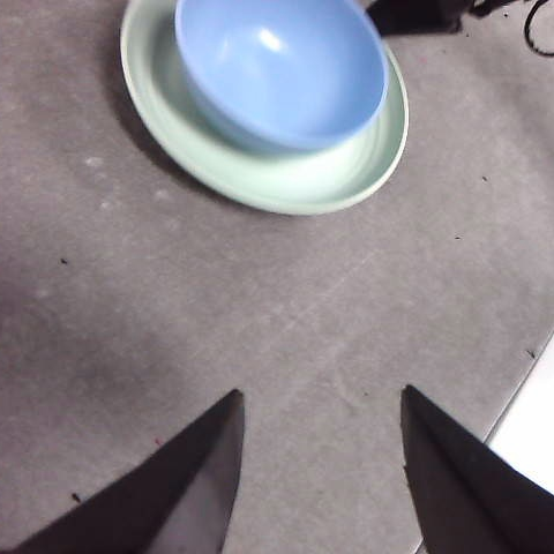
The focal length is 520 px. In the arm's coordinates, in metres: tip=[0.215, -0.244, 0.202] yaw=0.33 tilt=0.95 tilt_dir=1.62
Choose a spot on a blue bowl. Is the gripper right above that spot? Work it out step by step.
Blue bowl: pixel (289, 74)
Spot straight below the gripper: (199, 506)
Gap right in the image ≈ 0.027 m
Gap up in the image ≈ 0.304 m
Image right, in the arm's axes = (cos(yaw), sin(yaw)) = (cos(0.33), sin(0.33)) = (0.946, 0.324)
Image up, in the arm's axes = (-sin(yaw), cos(yaw)) = (-0.324, 0.946)
Move = gap right × image right + gap up × image up = 0.027 × (0.946, 0.324) + 0.304 × (-0.324, 0.946) = (-0.073, 0.296) m
New position = tip + move = (0.215, -0.244) + (-0.073, 0.296) = (0.142, 0.052) m
Distance to move = √((-0.073)² + 0.296²) = 0.305 m
Lined up (within 0.02 m)? 0.305 ≥ 0.02, so no
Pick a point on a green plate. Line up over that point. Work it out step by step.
Green plate: pixel (330, 179)
Spot straight below the gripper: (199, 506)
Gap right in the image ≈ 0.067 m
Gap up in the image ≈ 0.226 m
Image right, in the arm's axes = (cos(yaw), sin(yaw)) = (cos(0.33), sin(0.33)) = (0.946, 0.324)
Image up, in the arm's axes = (-sin(yaw), cos(yaw)) = (-0.324, 0.946)
Move = gap right × image right + gap up × image up = 0.067 × (0.946, 0.324) + 0.226 × (-0.324, 0.946) = (-0.010, 0.236) m
New position = tip + move = (0.215, -0.244) + (-0.010, 0.236) = (0.205, -0.008) m
Distance to move = √((-0.010)² + 0.236²) = 0.236 m
Already lined up (within 0.02 m)? 0.236 ≥ 0.02, so no
